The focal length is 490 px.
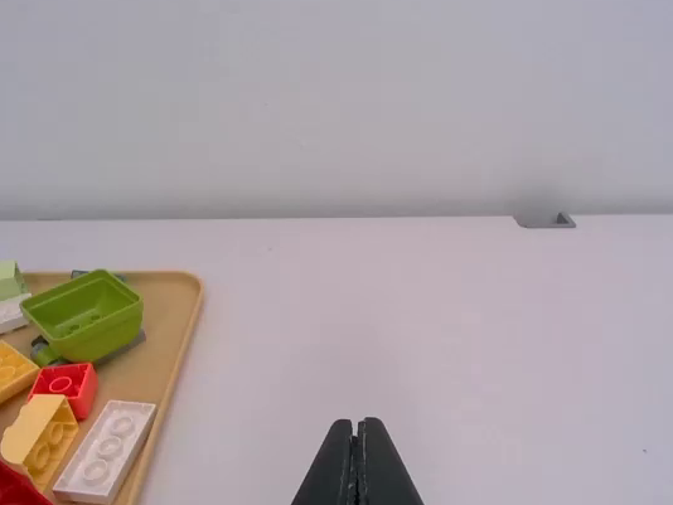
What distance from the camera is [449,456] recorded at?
0.980ft

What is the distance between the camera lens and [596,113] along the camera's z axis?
0.54 meters

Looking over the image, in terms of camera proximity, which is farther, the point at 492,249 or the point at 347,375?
the point at 492,249

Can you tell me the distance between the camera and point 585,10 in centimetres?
48.7

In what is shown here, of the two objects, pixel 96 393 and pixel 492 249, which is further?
pixel 492 249

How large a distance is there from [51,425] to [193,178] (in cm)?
33.6

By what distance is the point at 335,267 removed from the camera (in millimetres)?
478

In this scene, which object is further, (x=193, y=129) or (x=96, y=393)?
(x=193, y=129)

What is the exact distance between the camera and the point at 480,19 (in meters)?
0.49

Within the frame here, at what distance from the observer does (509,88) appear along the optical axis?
1.726 ft

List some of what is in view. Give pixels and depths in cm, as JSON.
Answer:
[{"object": "block tray", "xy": [173, 326], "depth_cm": 40.0}, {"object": "tub block", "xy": [83, 305], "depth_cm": 38.8}]

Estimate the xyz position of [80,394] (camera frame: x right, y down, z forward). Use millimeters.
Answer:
(-163, 91, 313)

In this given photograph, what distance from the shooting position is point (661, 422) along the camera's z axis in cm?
31.7

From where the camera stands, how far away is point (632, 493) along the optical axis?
0.902ft

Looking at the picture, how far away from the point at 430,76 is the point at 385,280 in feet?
0.74

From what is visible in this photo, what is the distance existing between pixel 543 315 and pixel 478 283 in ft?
0.21

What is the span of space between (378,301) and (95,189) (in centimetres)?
36.6

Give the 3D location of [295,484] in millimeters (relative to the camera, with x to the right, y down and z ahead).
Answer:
(-24, 136, 284)
